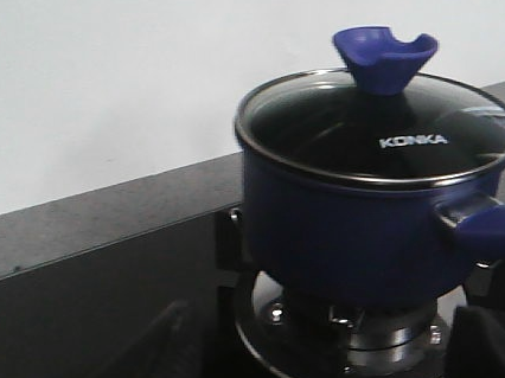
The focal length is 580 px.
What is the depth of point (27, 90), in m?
0.470
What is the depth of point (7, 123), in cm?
47.2
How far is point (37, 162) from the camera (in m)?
0.501
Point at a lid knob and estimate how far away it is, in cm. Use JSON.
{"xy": [382, 63], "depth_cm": 31.3}
